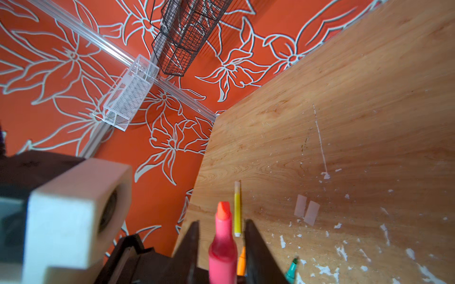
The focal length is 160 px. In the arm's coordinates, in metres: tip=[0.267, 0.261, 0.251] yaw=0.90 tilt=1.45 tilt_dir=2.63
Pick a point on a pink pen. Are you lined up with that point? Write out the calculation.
Pink pen: at (223, 247)
Going straight down, the gripper lands at: (220, 228)
Error right in the picture ≈ 0.007 m
Error up in the picture ≈ -0.012 m
Picture right, in the arm's axes = (cos(yaw), sin(yaw)) = (cos(0.90), sin(0.90)) = (0.622, 0.783)
Picture up, in the arm's axes = (-sin(yaw), cos(yaw)) = (-0.783, 0.622)
Move = error right × picture right + error up × picture up = 0.007 × (0.622, 0.783) + (-0.012) × (-0.783, 0.622) = (0.014, -0.002) m
Goal = tip + move = (0.267, 0.261) + (0.014, -0.002) = (0.281, 0.259) m
Distance to move = √(0.014² + (-0.002)²) = 0.014 m
Lined up (within 0.02 m)? 0.014 < 0.02, so yes
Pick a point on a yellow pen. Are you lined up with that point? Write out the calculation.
Yellow pen: at (237, 210)
Going straight down, the gripper lands at: (220, 228)
Error right in the picture ≈ -0.215 m (as if seen from straight overhead; perspective puts the point's pixel right of the landing spot)
Error up in the picture ≈ 0.176 m
Picture right, in the arm's axes = (cos(yaw), sin(yaw)) = (cos(0.90), sin(0.90)) = (0.622, 0.783)
Picture up, in the arm's axes = (-sin(yaw), cos(yaw)) = (-0.783, 0.622)
Move = error right × picture right + error up × picture up = -0.215 × (0.622, 0.783) + 0.176 × (-0.783, 0.622) = (-0.272, -0.059) m
Goal = tip + move = (0.267, 0.261) + (-0.272, -0.059) = (-0.005, 0.202) m
Distance to move = √((-0.272)² + (-0.059)²) = 0.278 m
Lined up (within 0.02 m)? 0.278 ≥ 0.02, so no
